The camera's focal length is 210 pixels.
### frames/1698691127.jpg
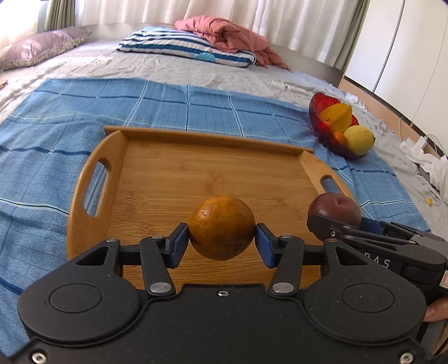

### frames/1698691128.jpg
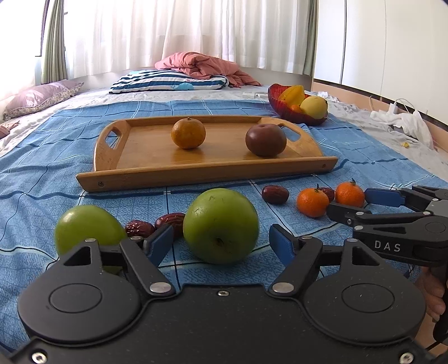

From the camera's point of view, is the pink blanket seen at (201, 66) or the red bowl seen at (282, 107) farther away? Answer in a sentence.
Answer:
Depth comparison of the red bowl seen at (282, 107) and the pink blanket seen at (201, 66): the farther is the pink blanket.
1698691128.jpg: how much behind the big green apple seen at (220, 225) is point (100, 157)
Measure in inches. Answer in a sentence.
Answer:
Relative to the big green apple seen at (220, 225), point (100, 157) is further back by 4.3 in.
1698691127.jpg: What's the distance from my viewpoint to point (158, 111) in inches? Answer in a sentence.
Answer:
The distance between the lens and point (158, 111) is 15.6 in.
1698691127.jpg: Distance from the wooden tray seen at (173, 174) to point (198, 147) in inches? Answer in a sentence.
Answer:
Measured point to point, point (198, 147) and the wooden tray seen at (173, 174) are 3.0 in apart.
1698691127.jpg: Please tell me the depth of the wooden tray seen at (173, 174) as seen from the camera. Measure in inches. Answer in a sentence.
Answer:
Measured from the camera, the wooden tray seen at (173, 174) is 10.6 in away.
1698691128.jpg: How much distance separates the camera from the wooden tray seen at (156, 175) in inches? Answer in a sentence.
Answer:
The wooden tray seen at (156, 175) sits 9.3 in from the camera.
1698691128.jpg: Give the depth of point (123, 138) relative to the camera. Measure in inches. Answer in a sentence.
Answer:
Point (123, 138) has a depth from the camera of 13.7 in.
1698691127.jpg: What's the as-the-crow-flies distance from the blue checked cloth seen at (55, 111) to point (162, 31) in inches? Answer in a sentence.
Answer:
The 3D distance between the blue checked cloth seen at (55, 111) and point (162, 31) comes to 35.3 in.
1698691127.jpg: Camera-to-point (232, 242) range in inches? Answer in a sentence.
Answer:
Point (232, 242) appears at a camera distance of 5.1 in.
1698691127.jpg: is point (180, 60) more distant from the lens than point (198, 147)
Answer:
Yes.
